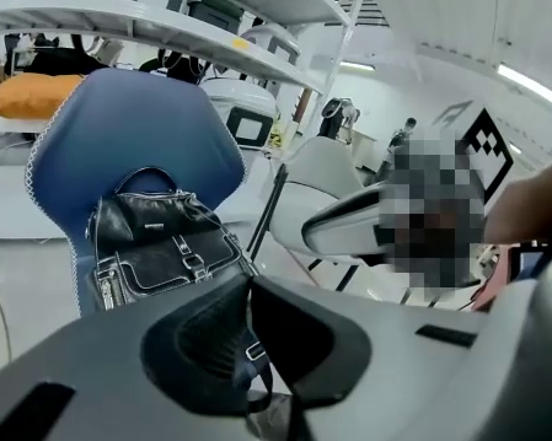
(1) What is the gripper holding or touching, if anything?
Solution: Possibly a black bag strap.
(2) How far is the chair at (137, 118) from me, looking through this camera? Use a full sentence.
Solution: The chair at (137, 118) appears at a camera distance of 25.9 centimeters.
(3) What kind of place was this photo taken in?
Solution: It was taken in a bright indoor room with white walls, shelving and ceiling lights, like a workshop or lab.
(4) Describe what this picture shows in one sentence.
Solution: A gripper's black jaws are in front of a blue chair with a black leather bag on it, with a pale chair, white shelves and a partly pixelated device near an arm in the background.
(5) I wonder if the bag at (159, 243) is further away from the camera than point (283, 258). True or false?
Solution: False.
